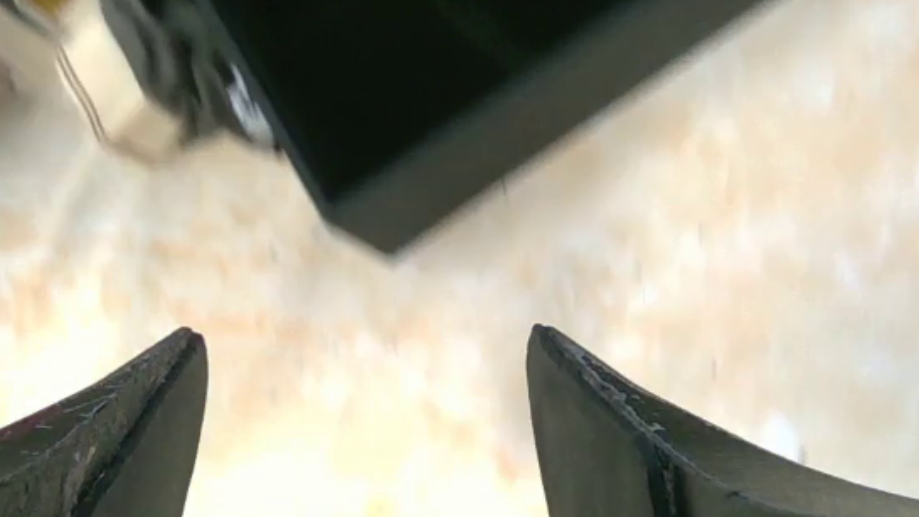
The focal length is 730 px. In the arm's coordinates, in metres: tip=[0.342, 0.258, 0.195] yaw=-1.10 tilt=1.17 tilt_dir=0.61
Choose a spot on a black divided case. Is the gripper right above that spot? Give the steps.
Black divided case: pixel (433, 58)
Spot straight below the gripper: (502, 396)
Error right in the image ~ -0.013 m
Error up in the image ~ 0.130 m
Image right, in the arm's axes = (cos(yaw), sin(yaw)) = (cos(-1.10), sin(-1.10)) = (0.454, -0.891)
Image up, in the arm's axes = (-sin(yaw), cos(yaw)) = (0.891, 0.454)
Move = error right * image right + error up * image up = -0.013 * (0.454, -0.891) + 0.130 * (0.891, 0.454) = (0.110, 0.071) m
Goal = tip + move = (0.342, 0.258) + (0.110, 0.071) = (0.452, 0.329) m
Distance to move = sqrt(0.110**2 + 0.071**2) = 0.131 m
Lined up (within 0.02 m)? 0.131 >= 0.02, so no
